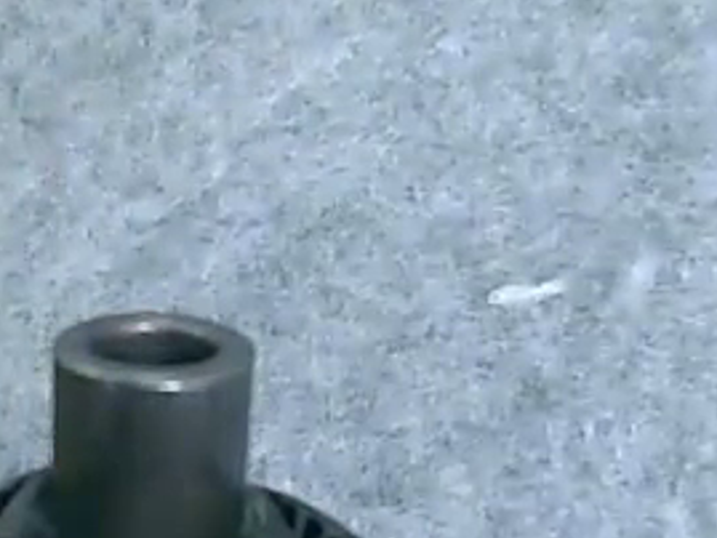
How far from the camera would you say the dark sleeve located at (145,446) is?
[A] 6.9 centimetres
[B] 11.1 centimetres
Answer: B
How far from the camera would you say the spot at pixel (211,440) is?
[A] 11.3 centimetres
[B] 24.9 centimetres
[C] 54.7 centimetres
Answer: A
How far from the camera would you say the spot at pixel (550,27) is?
[A] 15.9 centimetres
[B] 23.0 centimetres
Answer: B
How far from the camera would you say the spot at pixel (211,249) is?
[A] 43.2 centimetres
[B] 22.5 centimetres
Answer: B
How far from the camera would you say the spot at pixel (230,78) is?
[A] 12.0 centimetres
[B] 91.0 centimetres
[C] 46.3 centimetres
[D] 23.5 centimetres
Answer: D
How far from the camera would you say the spot at pixel (611,520) is?
[A] 20.4 centimetres
[B] 33.3 centimetres
[C] 54.3 centimetres
Answer: A
